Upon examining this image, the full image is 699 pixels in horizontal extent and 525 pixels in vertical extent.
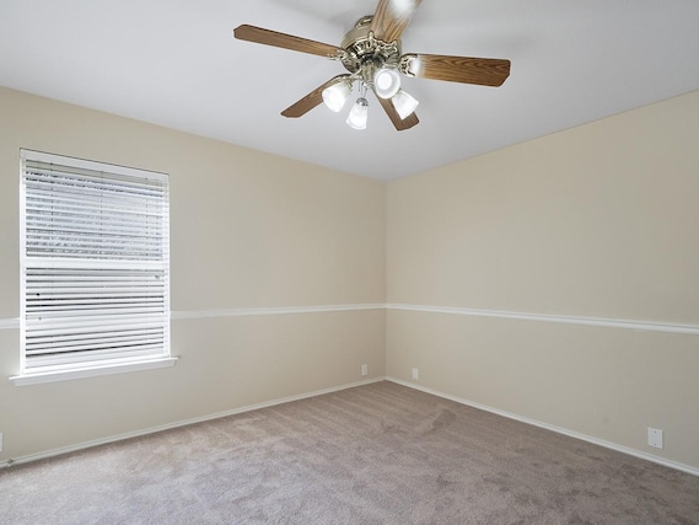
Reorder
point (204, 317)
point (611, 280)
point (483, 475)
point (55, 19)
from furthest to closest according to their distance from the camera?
point (204, 317)
point (611, 280)
point (483, 475)
point (55, 19)

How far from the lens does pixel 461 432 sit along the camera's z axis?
10.4 feet

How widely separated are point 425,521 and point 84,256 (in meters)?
2.96

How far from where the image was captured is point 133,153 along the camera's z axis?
3137mm

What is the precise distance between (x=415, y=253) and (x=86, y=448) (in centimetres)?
353

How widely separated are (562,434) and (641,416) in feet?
2.02

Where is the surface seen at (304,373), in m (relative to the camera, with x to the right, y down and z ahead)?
(-0.49, 1.19, 4.11)

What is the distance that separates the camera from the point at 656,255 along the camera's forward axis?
2673mm

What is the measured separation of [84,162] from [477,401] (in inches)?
158

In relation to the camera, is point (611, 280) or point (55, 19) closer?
point (55, 19)

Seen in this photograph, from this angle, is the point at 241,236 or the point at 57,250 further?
the point at 241,236

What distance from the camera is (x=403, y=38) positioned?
2.03 m

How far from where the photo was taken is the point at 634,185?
2781mm

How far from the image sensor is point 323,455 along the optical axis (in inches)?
109

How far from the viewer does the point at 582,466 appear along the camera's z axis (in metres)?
2.56

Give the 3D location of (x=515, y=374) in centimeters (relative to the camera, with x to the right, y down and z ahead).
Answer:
(153, 103, 347)

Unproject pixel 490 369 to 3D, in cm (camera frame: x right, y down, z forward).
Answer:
(138, 104, 367)

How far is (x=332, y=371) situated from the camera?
4341 millimetres

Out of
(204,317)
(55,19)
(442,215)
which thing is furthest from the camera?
(442,215)

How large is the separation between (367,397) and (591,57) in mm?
3471

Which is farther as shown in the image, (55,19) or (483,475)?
(483,475)

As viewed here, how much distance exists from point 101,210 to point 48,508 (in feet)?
6.54

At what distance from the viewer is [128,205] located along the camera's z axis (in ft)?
10.3
